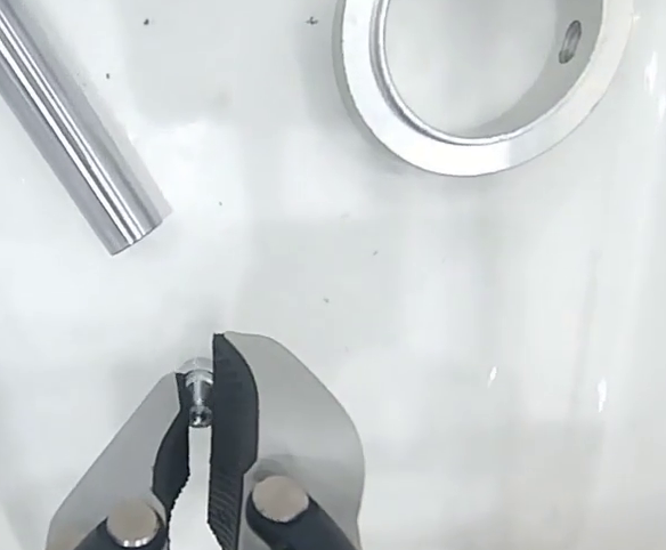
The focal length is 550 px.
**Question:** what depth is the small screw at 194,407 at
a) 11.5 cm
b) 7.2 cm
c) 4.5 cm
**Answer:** a

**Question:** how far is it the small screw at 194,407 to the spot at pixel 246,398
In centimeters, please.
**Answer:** 1.9 cm.

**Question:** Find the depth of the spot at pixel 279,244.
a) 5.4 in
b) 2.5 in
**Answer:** a

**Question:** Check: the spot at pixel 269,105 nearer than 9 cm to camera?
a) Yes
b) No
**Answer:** b

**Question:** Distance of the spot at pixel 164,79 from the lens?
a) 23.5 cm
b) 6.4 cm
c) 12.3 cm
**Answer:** c

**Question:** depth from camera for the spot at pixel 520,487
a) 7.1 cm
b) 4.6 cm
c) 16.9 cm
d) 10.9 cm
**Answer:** c

